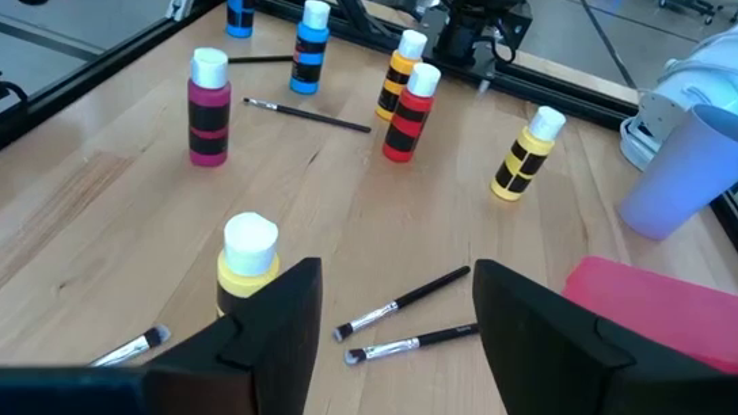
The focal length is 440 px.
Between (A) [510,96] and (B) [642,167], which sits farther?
(A) [510,96]

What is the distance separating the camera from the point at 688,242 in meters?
0.494

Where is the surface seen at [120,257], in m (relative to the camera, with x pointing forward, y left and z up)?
(0.307, 0.176, -0.035)

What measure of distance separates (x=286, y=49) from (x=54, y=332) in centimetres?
43.7

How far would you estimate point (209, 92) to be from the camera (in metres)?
0.342

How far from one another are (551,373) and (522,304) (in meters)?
0.013

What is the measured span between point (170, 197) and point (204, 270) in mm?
80

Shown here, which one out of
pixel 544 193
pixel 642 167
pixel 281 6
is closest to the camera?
pixel 544 193

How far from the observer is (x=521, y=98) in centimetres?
64.8

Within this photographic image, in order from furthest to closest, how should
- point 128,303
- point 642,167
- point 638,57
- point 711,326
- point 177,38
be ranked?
point 638,57, point 642,167, point 177,38, point 711,326, point 128,303

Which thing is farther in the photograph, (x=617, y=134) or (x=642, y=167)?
(x=617, y=134)

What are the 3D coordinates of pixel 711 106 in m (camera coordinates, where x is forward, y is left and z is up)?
(0.440, -0.342, 0.101)

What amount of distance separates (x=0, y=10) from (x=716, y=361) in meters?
2.727

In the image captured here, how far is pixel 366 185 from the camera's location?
0.428m

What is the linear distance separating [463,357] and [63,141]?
1.223 feet

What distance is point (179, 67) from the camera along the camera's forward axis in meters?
0.491

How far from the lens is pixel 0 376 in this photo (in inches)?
1.38

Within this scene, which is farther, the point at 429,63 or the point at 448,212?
the point at 429,63

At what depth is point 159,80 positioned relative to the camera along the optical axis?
0.465m

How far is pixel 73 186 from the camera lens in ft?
1.114

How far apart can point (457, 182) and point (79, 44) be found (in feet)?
6.951

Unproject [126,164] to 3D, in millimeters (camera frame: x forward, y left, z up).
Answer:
(369, 206, 36)

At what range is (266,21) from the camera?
63.1 centimetres
